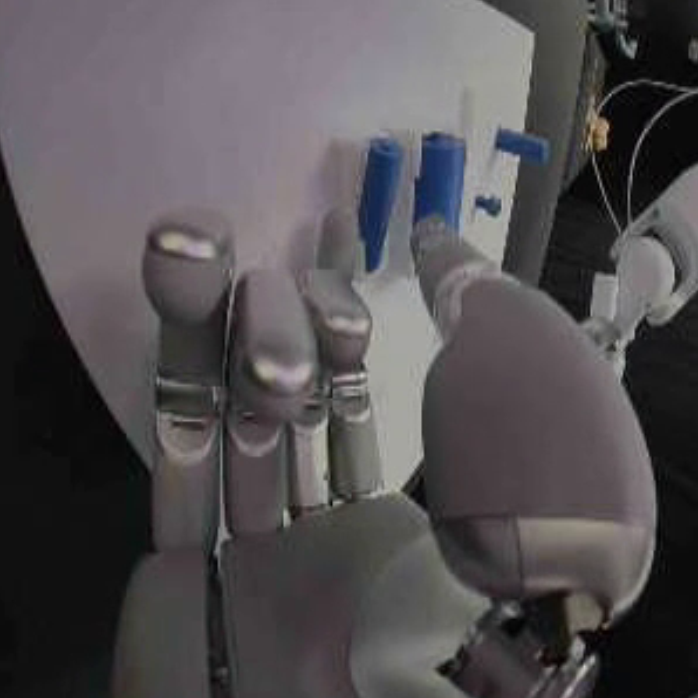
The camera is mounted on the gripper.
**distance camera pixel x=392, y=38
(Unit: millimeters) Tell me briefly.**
About 119 millimeters.

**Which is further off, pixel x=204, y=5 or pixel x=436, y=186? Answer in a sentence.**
That's pixel x=436, y=186.

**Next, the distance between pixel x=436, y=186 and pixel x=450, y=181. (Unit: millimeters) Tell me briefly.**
About 7 millimeters.

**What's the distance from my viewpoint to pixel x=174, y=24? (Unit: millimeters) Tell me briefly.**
Roughly 64 millimeters.

